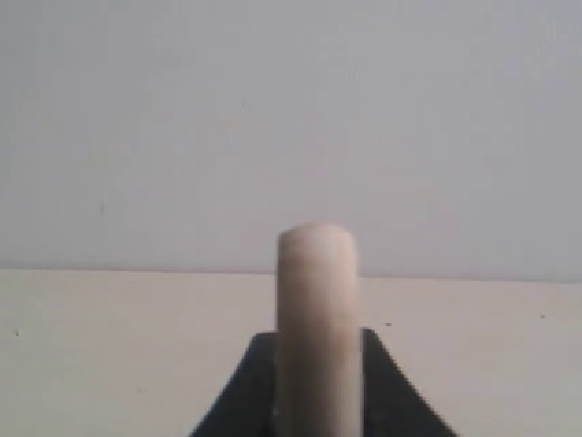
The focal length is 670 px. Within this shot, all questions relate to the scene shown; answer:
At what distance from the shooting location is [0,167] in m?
0.430

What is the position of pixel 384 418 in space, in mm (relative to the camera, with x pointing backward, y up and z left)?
(-91, -27, -12)

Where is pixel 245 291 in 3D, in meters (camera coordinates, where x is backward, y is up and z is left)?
(-0.460, -0.049, 0.031)

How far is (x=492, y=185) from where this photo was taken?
47.6 centimetres

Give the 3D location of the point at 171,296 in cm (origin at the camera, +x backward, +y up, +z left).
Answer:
(-44.5, -5.1, 7.8)

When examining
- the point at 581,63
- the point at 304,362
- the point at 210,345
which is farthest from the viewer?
the point at 581,63

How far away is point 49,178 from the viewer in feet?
1.433

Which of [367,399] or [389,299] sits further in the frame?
[389,299]

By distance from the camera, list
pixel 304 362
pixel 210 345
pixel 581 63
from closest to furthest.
pixel 304 362, pixel 210 345, pixel 581 63

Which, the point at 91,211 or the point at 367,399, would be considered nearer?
the point at 367,399

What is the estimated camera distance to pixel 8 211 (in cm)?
44.3

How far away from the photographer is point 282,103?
43.3cm

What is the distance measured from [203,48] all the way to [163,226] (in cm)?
12.5

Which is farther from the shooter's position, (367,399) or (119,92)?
(119,92)

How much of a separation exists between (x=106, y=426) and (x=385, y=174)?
23.9 centimetres

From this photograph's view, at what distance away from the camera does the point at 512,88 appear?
44.5 cm

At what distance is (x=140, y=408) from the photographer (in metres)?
0.351

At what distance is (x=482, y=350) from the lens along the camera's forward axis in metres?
0.421

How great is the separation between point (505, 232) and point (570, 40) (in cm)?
14.2

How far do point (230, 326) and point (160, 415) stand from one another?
0.281 ft

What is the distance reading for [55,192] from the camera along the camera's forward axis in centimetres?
44.1

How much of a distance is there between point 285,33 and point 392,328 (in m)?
0.198

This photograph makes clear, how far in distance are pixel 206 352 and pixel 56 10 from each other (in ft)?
0.713
